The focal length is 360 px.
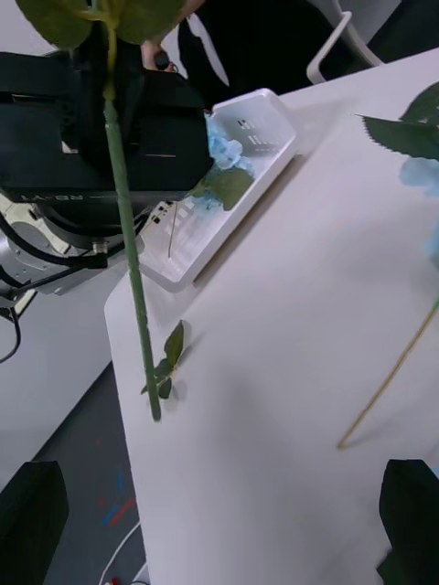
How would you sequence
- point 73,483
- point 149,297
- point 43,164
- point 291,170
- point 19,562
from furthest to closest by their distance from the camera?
point 73,483 → point 149,297 → point 291,170 → point 43,164 → point 19,562

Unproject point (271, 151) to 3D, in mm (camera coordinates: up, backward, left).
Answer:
(281, -706, -111)

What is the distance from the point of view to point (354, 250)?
1.328 feet

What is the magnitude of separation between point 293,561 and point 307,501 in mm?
43

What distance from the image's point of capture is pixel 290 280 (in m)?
0.459

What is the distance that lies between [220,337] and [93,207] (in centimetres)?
32.0

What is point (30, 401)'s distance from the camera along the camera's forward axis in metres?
2.521

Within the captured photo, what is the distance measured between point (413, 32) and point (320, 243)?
265.9 centimetres

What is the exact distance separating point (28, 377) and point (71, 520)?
0.987 metres

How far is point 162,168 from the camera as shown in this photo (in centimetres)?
19.0

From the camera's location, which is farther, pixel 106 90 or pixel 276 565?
pixel 276 565

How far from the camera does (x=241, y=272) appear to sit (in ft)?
1.830

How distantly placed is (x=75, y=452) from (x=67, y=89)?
2568mm

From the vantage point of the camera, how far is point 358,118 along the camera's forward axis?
557mm

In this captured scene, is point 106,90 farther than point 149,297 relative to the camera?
No

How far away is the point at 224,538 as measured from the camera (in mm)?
322

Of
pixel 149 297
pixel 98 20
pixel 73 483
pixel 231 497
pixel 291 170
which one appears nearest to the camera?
pixel 98 20

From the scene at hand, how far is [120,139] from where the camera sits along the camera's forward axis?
0.501ft

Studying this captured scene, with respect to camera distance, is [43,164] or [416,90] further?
[416,90]

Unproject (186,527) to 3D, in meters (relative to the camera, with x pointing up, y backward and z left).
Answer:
(-0.238, -0.361, 0.029)

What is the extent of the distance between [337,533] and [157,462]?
0.256 meters

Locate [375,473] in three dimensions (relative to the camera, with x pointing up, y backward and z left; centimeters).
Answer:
(-13.2, -26.0, -11.8)

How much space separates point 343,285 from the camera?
1.270 feet
